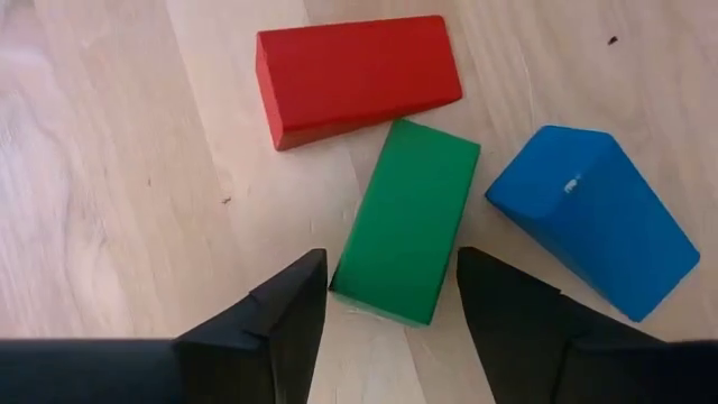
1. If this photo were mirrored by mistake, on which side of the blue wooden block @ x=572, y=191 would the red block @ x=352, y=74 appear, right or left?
right
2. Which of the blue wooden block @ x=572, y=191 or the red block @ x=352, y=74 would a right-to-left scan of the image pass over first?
the blue wooden block
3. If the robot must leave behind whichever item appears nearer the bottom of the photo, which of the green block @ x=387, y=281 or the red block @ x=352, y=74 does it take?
the red block
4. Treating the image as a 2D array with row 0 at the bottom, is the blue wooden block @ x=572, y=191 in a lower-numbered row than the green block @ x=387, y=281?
no
